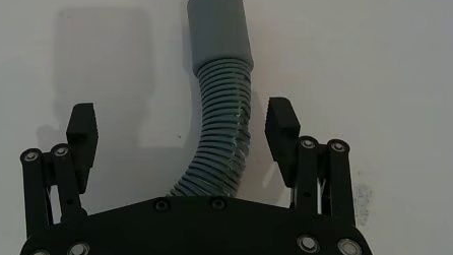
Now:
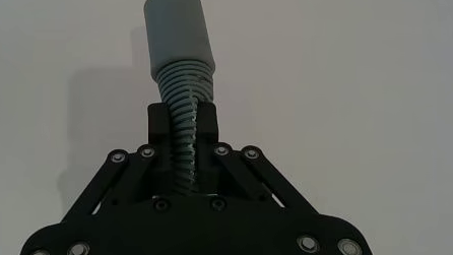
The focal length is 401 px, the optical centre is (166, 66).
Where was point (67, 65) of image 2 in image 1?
[26, 14]
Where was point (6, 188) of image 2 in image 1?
out of view
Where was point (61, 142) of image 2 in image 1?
[29, 109]
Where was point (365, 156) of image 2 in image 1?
[394, 90]
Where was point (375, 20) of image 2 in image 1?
out of view
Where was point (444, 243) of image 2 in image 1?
out of view
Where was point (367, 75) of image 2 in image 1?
out of view
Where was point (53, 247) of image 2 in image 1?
on the gripper
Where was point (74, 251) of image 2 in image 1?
on the gripper
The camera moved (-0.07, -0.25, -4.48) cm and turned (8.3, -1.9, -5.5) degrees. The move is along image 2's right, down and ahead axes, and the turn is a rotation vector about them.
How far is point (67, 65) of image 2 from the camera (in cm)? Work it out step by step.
Match in image 1: (26, 14)
Lens distortion: small
With the camera's turn undone = (26, 14) rotated by (-8.3, 1.9, 5.5) degrees = (45, 60)
Disparity in x = 45 − 67 = -22 px
Pixels from centre = 45 − 166 = -121 px
Depth = (focal length × move right − pixels from centre × move ahead) ÷ disparity = (401 × (-0.07) − (-121) × (-4.48)) ÷ (-22) = (-28.07 − 542.08) ÷ (-22) = -570.15 ÷ (-22) = 25.9 cm
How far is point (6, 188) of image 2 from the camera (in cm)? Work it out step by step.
Match in image 1: out of view, so can't triangulate
Estimated depth ≈ 21.5 cm
